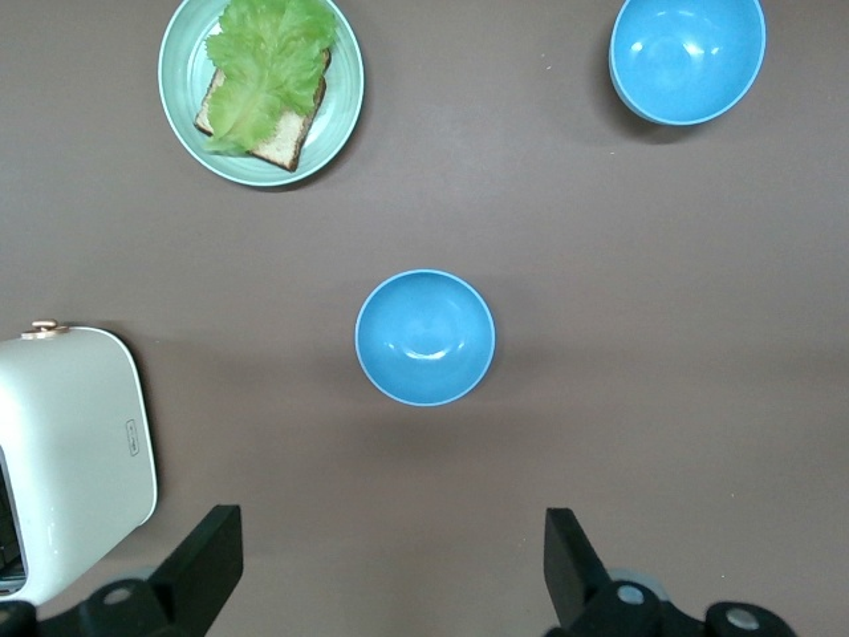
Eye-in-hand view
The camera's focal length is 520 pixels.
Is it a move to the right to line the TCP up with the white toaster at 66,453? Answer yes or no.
no
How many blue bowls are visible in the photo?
Two
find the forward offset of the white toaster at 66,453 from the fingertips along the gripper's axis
27cm
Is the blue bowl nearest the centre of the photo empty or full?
Empty
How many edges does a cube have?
Twelve
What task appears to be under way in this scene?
Preparing a sandwich
